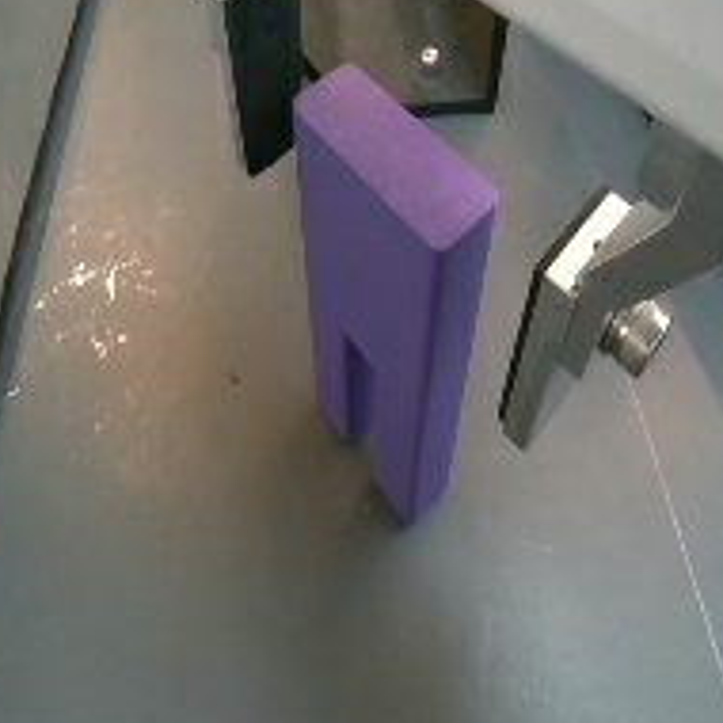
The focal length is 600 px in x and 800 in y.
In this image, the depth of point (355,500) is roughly 20.9 centimetres.
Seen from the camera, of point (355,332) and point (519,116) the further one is point (519,116).
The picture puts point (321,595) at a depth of 19.3 centimetres.
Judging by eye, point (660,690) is 18.0 centimetres from the camera.
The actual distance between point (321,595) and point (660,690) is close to 10.7 centimetres.
